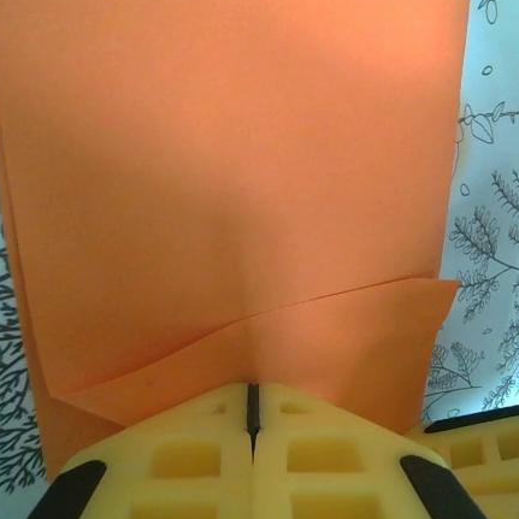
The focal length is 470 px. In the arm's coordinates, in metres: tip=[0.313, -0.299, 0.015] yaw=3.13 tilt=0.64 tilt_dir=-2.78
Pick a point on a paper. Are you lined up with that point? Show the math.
Paper: pixel (229, 161)
Spot straight below the gripper: (247, 401)
Gap right in the image: about -0.004 m
Gap up in the image: about 0.049 m
Image right, in the arm's axes = (cos(yaw), sin(yaw)) = (cos(3.13), sin(3.13)) = (-1.000, 0.012)
Image up, in the arm's axes = (-sin(yaw), cos(yaw)) = (-0.012, -1.000)
Move = gap right * image right + gap up * image up = -0.004 * (-1.000, 0.012) + 0.049 * (-0.012, -1.000) = (0.003, -0.049) m
New position = tip + move = (0.313, -0.299) + (0.003, -0.049) = (0.316, -0.348) m
Distance to move = sqrt(0.003^2 + (-0.049)^2) = 0.049 m
Lined up (within 0.02 m)? 0.049 >= 0.02, so no
